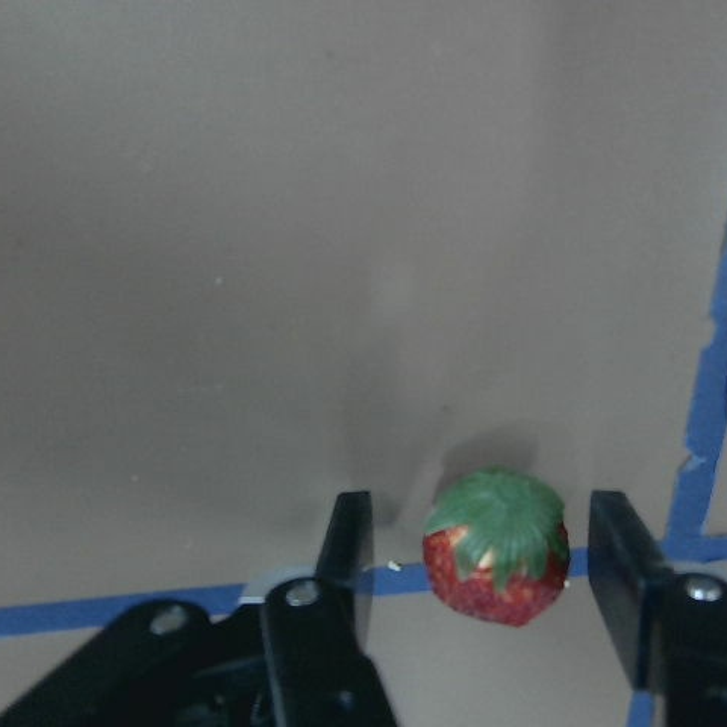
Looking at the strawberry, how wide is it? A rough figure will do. 29 millimeters.
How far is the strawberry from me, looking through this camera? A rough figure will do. 140 millimeters.
